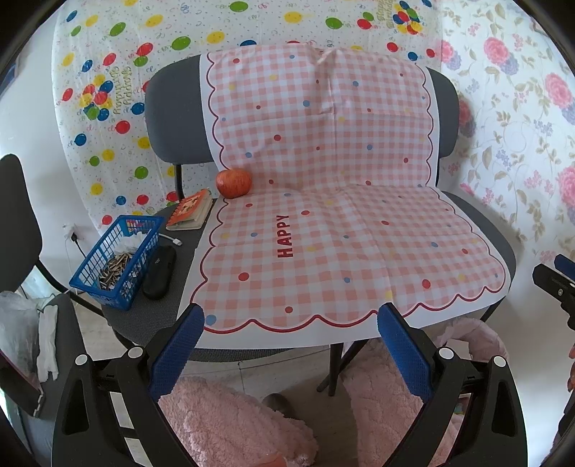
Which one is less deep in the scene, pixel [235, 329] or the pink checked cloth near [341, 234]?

Pixel [235, 329], it seems.

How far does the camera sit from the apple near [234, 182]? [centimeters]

The camera is 46.0 cm from the apple near [234, 182].

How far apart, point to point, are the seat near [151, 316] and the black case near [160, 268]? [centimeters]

Roughly 7.6 cm in a straight line.

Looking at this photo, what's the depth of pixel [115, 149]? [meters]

Estimated at 0.479 m.

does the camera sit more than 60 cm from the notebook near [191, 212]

no

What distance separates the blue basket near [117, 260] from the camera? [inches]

Its depth is about 10.6 in.

